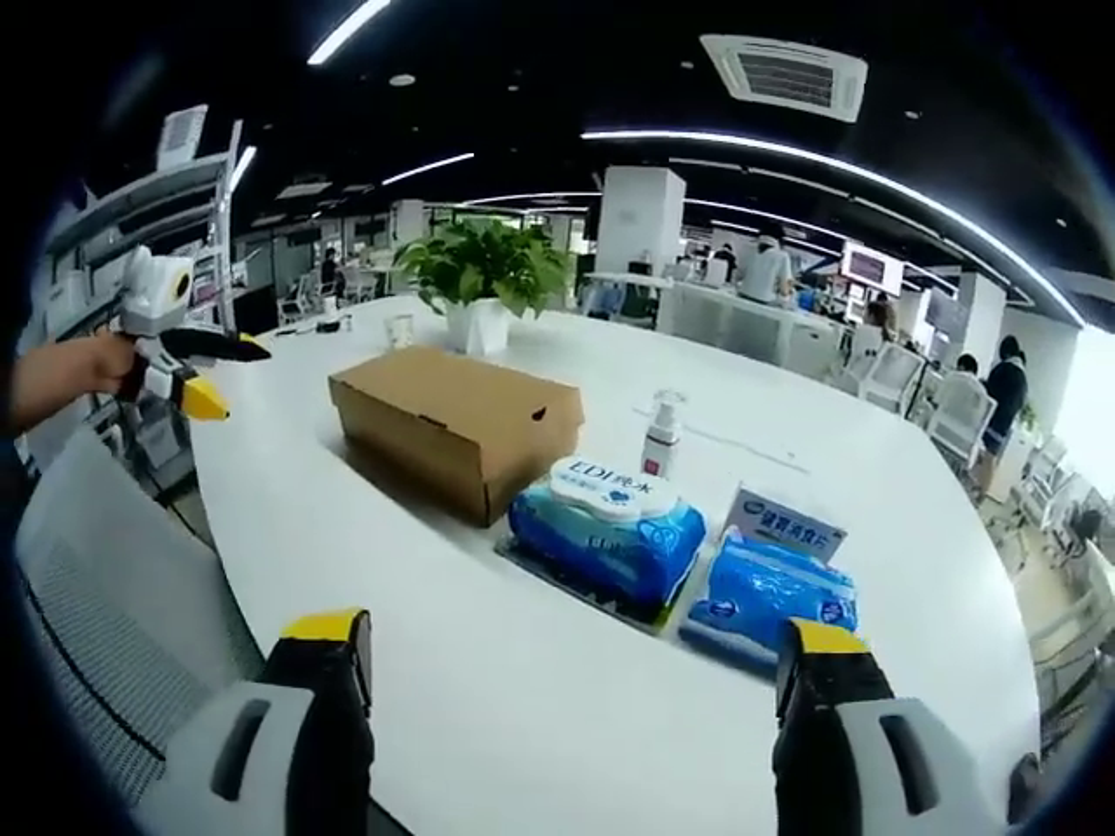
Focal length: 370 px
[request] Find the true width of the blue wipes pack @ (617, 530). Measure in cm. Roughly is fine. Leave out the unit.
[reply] 9
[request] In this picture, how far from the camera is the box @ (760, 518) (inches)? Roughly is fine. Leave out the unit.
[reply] 12
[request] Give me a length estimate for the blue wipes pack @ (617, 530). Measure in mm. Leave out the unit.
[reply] 143
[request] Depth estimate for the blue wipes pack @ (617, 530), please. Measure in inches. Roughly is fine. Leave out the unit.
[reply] 10
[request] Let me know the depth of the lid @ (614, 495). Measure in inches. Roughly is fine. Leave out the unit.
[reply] 11
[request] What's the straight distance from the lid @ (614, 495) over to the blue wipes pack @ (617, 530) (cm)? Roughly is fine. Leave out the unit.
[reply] 3
